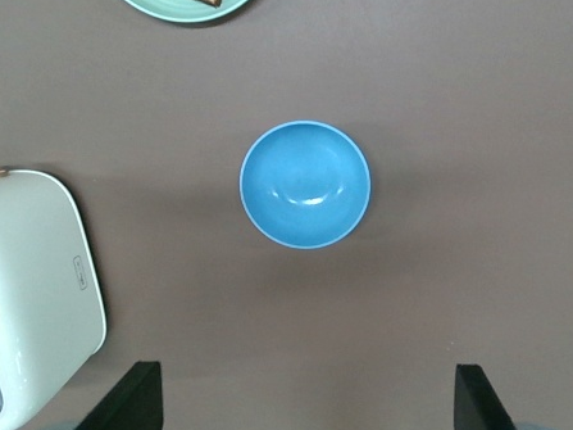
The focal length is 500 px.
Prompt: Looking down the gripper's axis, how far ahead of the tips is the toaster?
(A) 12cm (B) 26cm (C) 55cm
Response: B

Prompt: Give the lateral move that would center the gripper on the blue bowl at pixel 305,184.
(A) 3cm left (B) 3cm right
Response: A

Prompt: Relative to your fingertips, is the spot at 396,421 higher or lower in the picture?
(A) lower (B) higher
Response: A

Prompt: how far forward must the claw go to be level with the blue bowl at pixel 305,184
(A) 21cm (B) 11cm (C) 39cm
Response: C

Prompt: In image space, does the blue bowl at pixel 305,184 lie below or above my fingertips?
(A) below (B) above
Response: B

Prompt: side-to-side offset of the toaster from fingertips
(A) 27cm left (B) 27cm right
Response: A

